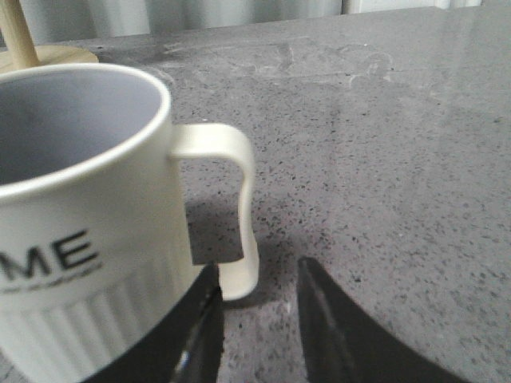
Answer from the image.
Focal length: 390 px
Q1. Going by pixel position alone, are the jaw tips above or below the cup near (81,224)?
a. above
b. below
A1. b. below

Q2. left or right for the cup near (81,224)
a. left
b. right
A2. a. left

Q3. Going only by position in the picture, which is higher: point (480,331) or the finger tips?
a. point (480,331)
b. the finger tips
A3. b. the finger tips

